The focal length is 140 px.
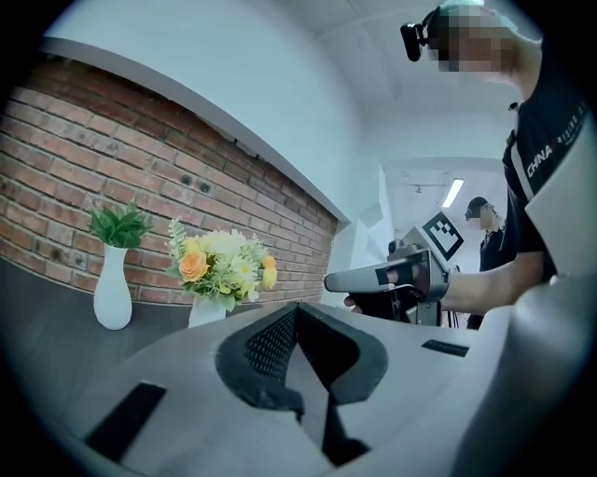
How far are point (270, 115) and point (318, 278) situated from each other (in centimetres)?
110.6

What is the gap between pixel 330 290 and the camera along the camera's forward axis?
16.4 cm

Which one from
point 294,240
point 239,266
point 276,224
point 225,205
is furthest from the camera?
point 294,240

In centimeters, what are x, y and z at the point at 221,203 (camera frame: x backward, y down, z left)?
(-50.9, -13.1, 30.4)

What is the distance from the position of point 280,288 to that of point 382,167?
1578 mm

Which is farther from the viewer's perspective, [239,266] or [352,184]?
[352,184]

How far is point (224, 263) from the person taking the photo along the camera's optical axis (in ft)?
0.607

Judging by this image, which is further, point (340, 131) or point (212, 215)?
point (340, 131)

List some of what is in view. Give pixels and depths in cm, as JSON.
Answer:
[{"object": "bouquet", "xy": [222, 265], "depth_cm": 18.3}]

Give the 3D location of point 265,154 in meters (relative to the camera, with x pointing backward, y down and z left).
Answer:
(-0.548, -0.356, 0.143)

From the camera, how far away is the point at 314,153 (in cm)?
71.3

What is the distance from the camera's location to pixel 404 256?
159mm

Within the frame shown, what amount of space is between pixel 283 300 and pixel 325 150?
97.7 centimetres

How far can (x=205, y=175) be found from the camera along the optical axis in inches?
17.53

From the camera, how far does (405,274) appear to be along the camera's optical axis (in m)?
0.142

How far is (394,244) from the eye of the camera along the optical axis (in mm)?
197

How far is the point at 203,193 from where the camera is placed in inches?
17.73

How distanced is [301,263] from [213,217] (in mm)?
621
